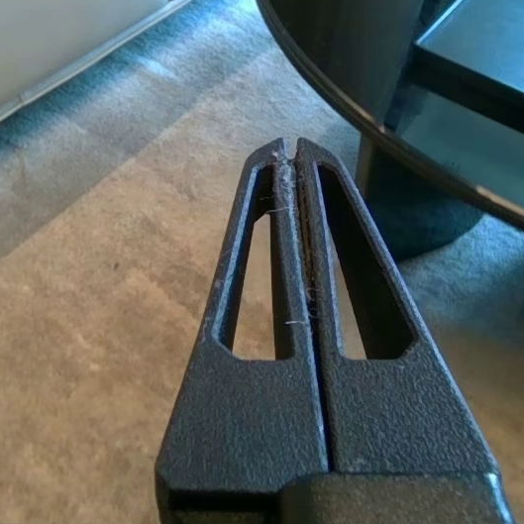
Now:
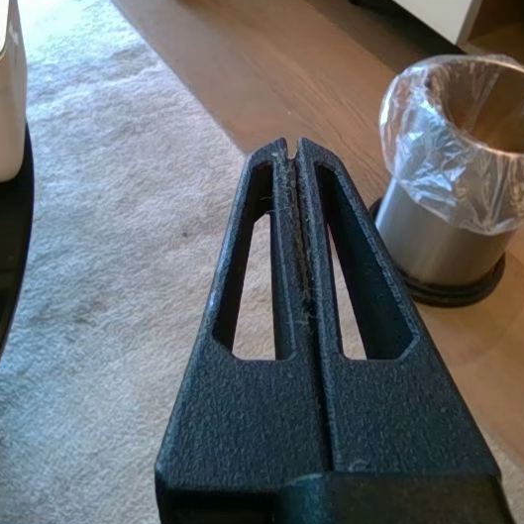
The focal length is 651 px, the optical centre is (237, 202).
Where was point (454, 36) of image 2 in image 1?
out of view
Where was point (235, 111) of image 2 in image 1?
hidden
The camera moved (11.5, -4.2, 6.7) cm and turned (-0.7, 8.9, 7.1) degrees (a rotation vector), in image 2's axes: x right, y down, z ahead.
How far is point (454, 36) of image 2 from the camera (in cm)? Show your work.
Match in image 1: out of view, so can't triangulate
Estimated depth: about 128.6 cm
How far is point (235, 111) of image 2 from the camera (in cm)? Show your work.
Match in image 1: hidden, so can't triangulate
Estimated depth: about 128.4 cm
